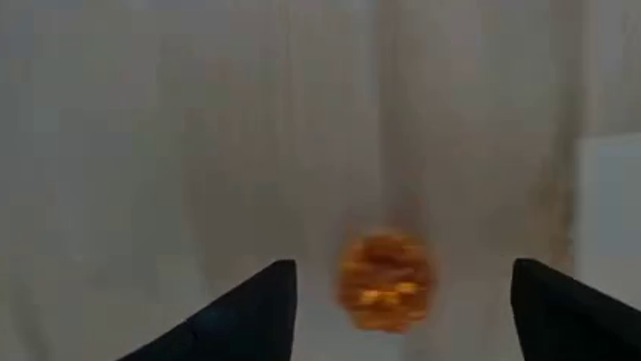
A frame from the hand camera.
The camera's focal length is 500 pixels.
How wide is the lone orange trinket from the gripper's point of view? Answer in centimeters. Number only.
2.2
